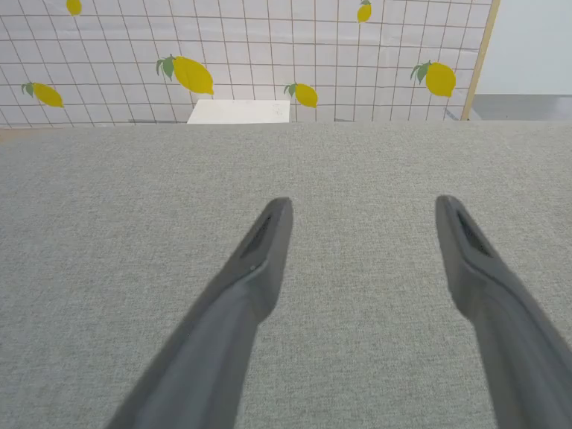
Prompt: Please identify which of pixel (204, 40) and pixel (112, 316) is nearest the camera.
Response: pixel (112, 316)

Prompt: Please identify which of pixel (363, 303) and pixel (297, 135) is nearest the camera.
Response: pixel (363, 303)

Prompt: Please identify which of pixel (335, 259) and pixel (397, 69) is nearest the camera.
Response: pixel (335, 259)

